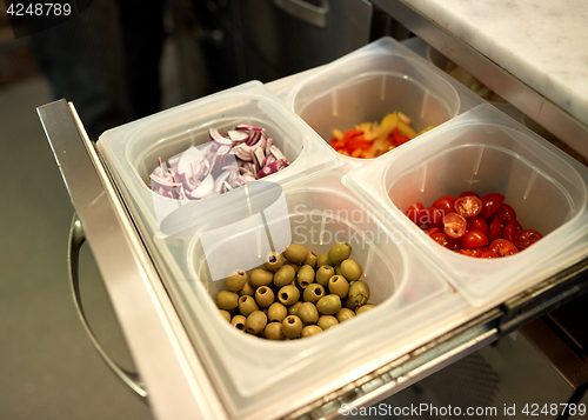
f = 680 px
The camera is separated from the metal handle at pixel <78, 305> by 54.3 centimetres.
